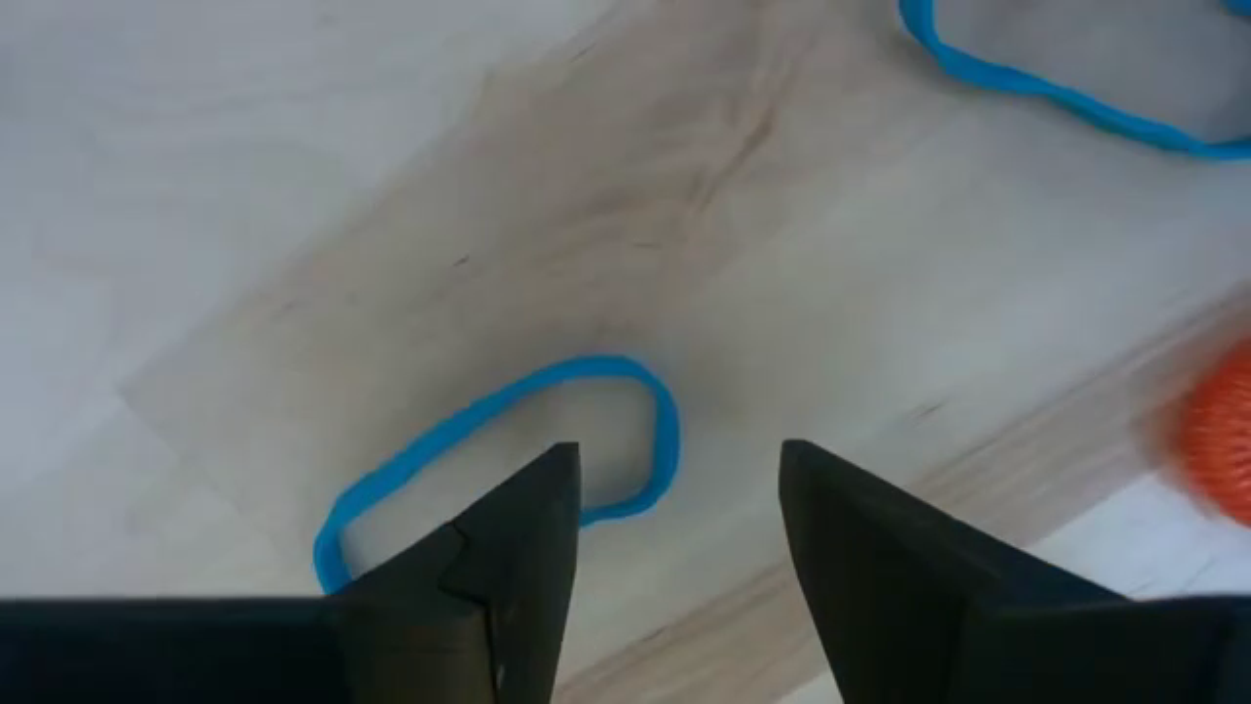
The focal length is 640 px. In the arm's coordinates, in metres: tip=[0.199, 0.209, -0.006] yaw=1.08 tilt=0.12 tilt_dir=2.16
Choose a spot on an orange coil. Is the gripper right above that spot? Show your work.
Orange coil: at (1220, 423)
Spot straight below the gripper: (682, 451)
Gap right in the picture ≈ 0.106 m
Gap up in the picture ≈ 0.002 m
Picture right, in the arm's axes = (cos(yaw), sin(yaw)) = (cos(1.08), sin(1.08)) = (0.471, 0.882)
Picture up, in the arm's axes = (-sin(yaw), cos(yaw)) = (-0.882, 0.471)
Move = gap right × picture right + gap up × picture up = 0.106 × (0.471, 0.882) + 0.002 × (-0.882, 0.471) = (0.048, 0.094) m
Goal = tip + move = (0.199, 0.209) + (0.048, 0.094) = (0.247, 0.303) m
Distance to move = √(0.048² + 0.094²) = 0.106 m
Lined up (within 0.02 m)? 0.106 ≥ 0.02, so no
